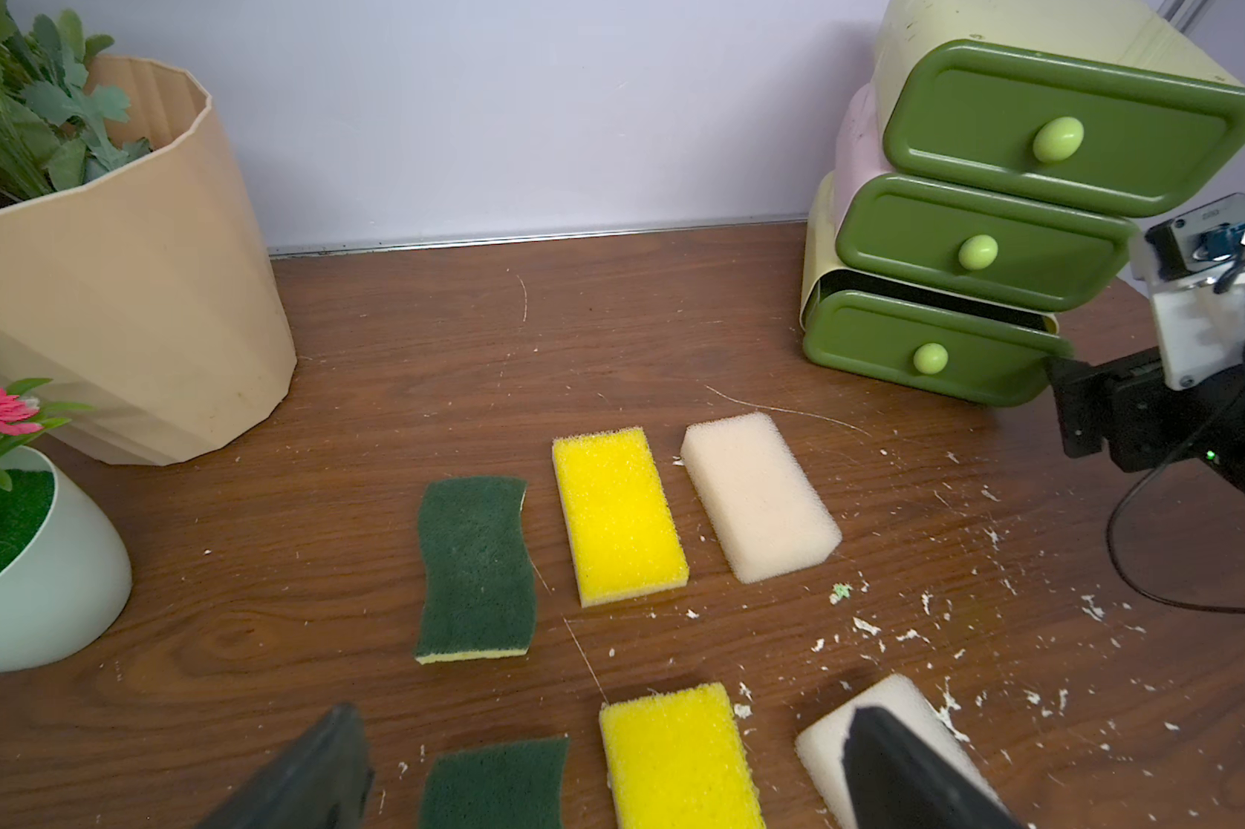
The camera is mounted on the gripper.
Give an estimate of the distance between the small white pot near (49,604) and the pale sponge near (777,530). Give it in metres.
The distance is about 0.401 metres.
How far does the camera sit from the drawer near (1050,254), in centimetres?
Approximately 37.3 centimetres.
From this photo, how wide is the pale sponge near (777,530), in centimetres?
Maybe 7.6 centimetres.
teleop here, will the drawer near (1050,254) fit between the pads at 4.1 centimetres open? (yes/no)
No
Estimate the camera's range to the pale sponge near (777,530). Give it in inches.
13.1 inches, roughly.
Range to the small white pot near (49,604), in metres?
0.247 metres, roughly.
